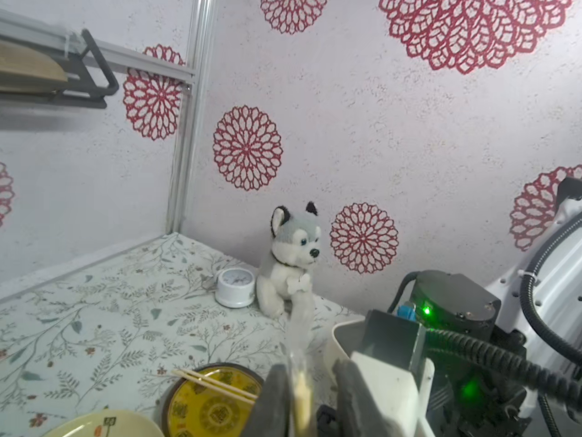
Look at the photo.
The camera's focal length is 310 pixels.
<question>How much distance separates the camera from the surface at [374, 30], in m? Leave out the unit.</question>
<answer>0.625</answer>
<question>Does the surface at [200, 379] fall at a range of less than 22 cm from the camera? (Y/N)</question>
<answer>N</answer>
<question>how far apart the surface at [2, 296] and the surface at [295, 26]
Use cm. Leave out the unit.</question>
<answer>74.8</answer>
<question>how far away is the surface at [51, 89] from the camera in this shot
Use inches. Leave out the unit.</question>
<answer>17.8</answer>
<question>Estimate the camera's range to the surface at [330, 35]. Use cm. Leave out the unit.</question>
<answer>66.3</answer>
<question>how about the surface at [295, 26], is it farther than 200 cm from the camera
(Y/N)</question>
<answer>N</answer>
